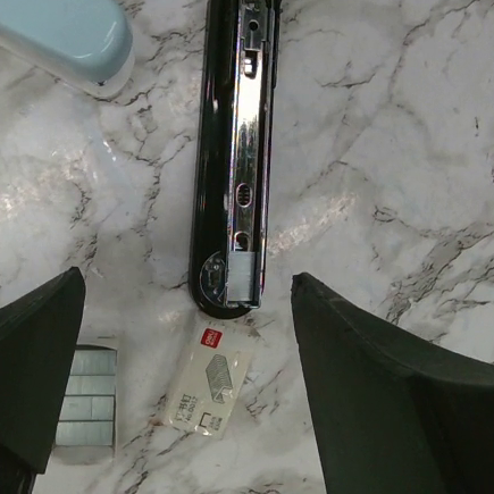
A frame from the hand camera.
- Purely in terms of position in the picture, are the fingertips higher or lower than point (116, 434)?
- The fingertips are higher in the picture.
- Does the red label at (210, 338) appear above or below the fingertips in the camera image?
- In the camera image, the red label at (210, 338) is below the fingertips.
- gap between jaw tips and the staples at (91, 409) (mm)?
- The gap is 105 mm.
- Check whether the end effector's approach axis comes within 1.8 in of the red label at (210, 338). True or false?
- False
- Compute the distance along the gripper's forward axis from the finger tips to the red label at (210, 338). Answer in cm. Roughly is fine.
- About 1 cm along the axis.
